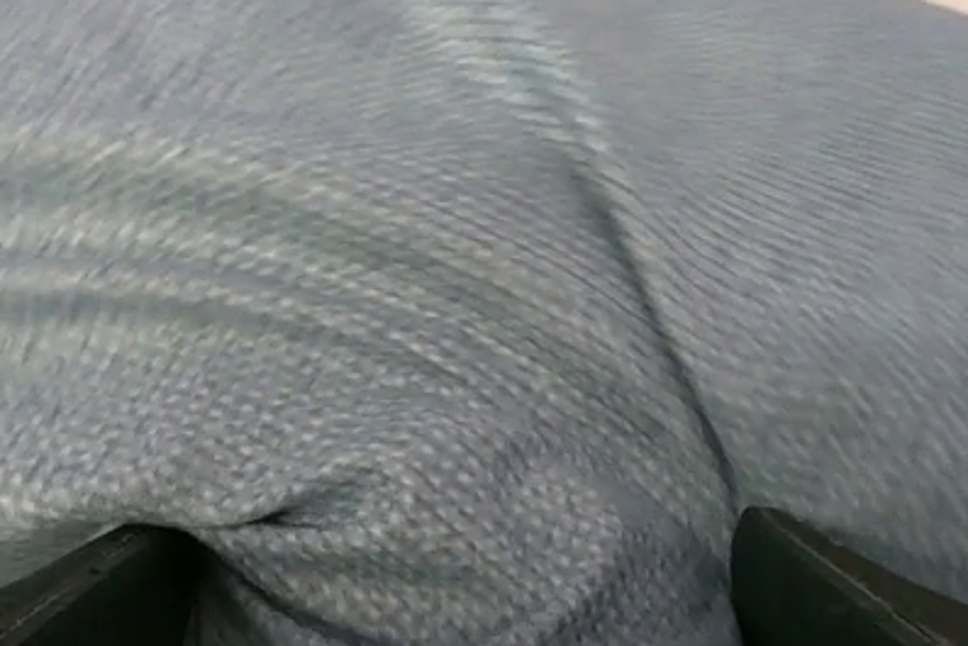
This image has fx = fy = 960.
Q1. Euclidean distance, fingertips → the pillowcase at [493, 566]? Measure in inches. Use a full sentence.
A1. The distance separating the pillowcase at [493, 566] from the fingertips is 0.7 inches.

